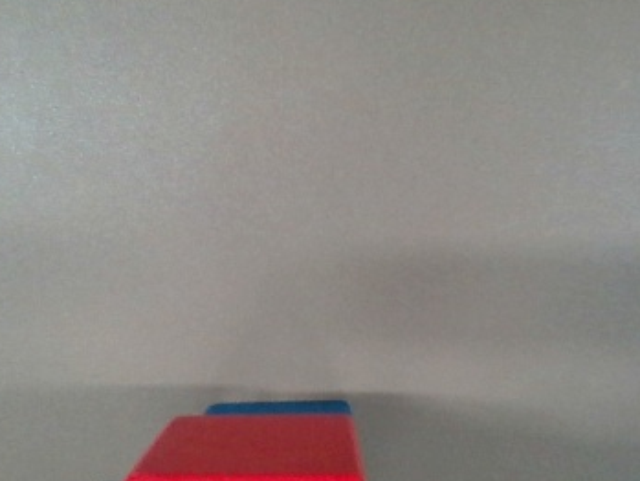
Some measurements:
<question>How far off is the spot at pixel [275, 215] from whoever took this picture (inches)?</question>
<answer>About 9.1 inches</answer>
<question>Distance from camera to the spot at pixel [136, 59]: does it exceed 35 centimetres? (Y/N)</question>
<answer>N</answer>
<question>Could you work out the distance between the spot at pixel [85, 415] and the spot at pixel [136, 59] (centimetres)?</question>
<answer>About 12.0 centimetres</answer>
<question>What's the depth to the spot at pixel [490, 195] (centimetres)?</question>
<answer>About 23.1 centimetres</answer>
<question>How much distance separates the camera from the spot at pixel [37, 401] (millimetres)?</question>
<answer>About 237 millimetres</answer>
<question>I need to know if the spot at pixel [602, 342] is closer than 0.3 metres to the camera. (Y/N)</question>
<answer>Y</answer>
